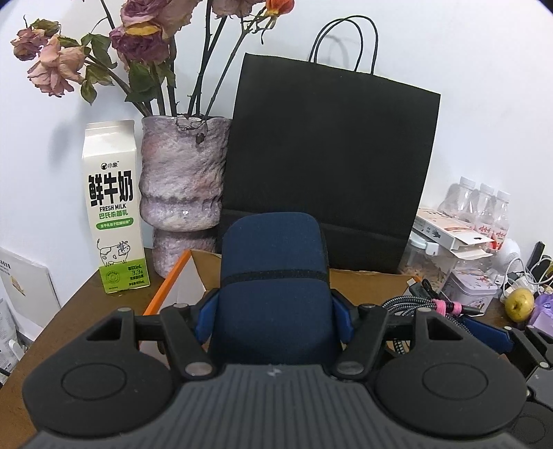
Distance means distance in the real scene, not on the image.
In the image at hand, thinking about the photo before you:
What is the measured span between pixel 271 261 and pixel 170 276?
0.532 ft

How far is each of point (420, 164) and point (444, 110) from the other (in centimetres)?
19.5

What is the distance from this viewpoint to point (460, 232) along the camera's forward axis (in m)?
0.308

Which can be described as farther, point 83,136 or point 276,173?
point 83,136

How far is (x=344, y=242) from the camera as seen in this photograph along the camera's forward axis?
32.5 cm

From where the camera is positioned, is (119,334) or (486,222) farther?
(486,222)

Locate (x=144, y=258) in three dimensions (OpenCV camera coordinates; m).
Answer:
(-0.181, 0.039, 0.323)

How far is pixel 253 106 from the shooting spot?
0.275 m

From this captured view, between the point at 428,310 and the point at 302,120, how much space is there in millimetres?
249

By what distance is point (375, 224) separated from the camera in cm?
31.4

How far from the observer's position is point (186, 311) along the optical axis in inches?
4.22

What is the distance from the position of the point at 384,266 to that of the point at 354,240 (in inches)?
2.39

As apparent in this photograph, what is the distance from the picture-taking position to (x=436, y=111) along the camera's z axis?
244mm

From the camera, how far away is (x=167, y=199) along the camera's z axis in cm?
29.5

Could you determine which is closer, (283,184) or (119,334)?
(119,334)

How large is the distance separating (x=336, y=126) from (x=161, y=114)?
0.210 m

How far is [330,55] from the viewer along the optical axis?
1.083ft

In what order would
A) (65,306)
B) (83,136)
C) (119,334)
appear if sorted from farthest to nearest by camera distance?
1. (83,136)
2. (65,306)
3. (119,334)

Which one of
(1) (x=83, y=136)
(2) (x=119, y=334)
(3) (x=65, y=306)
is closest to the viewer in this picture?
(2) (x=119, y=334)

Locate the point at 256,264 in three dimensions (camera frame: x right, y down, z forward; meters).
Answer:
(-0.011, 0.020, 0.149)

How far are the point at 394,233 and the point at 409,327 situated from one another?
0.806ft

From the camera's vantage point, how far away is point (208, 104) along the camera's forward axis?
0.362m

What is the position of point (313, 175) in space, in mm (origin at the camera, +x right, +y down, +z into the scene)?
(46, -66, 301)
